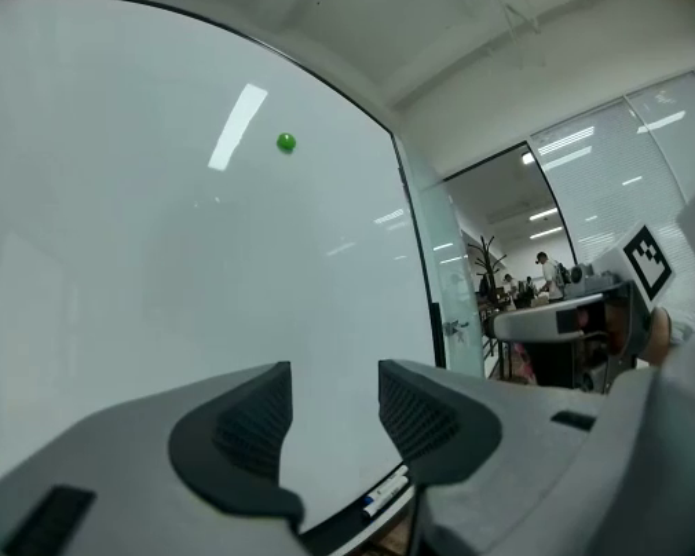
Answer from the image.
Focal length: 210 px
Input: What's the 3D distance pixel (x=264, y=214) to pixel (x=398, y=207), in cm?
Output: Roughly 36.6 cm.
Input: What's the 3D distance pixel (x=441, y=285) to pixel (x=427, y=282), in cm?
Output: Roughly 70.4 cm.
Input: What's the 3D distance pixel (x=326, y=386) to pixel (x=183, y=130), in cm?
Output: Roughly 36.9 cm.
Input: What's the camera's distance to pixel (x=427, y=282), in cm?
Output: Around 53.4 cm.
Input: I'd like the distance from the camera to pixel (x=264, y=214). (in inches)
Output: It's about 9.4 in away.
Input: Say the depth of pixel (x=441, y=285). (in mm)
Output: Depth: 1156 mm.
